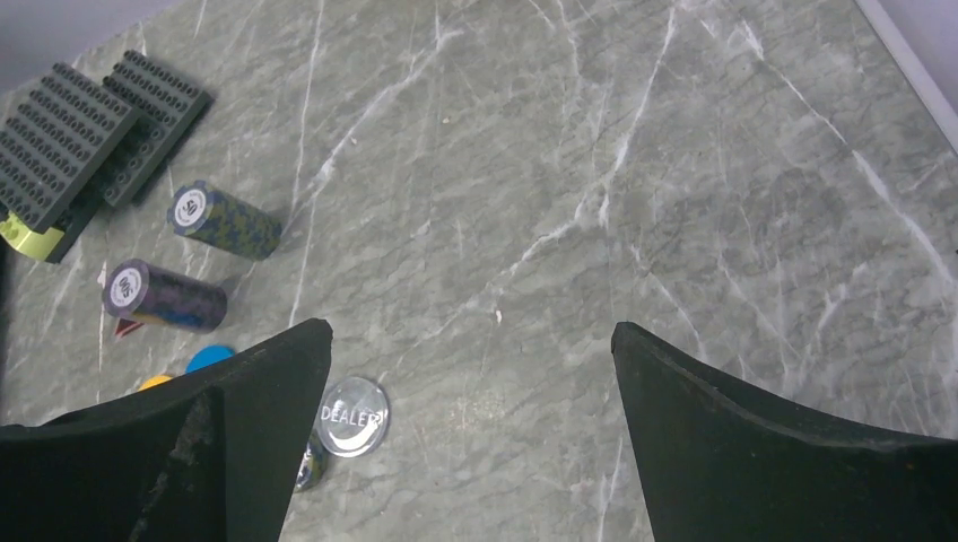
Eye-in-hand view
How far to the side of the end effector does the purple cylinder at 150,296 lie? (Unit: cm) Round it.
Looks like 22cm left.

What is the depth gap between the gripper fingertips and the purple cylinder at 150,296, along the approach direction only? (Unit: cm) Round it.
Roughly 11cm ahead of the tips.

